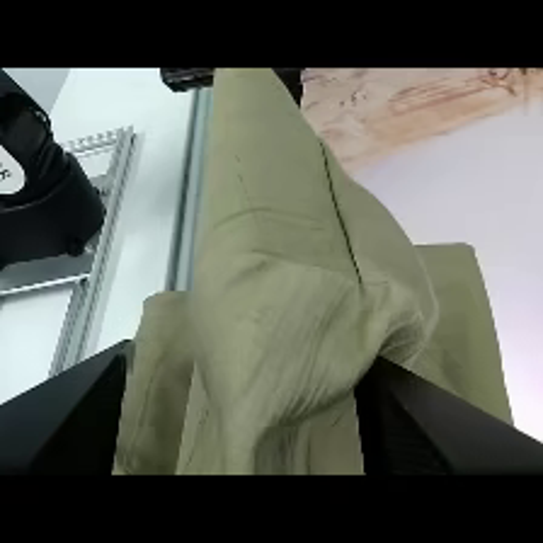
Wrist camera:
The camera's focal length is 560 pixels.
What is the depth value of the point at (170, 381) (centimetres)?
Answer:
47.6 cm.
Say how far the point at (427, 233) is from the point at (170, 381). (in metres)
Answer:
0.262 m.
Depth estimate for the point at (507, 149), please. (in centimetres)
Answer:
53.8 cm.
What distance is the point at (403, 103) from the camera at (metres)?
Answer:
0.645 m.
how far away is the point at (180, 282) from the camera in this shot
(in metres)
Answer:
0.568 m.
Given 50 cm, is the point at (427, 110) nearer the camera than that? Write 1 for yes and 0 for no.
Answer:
0
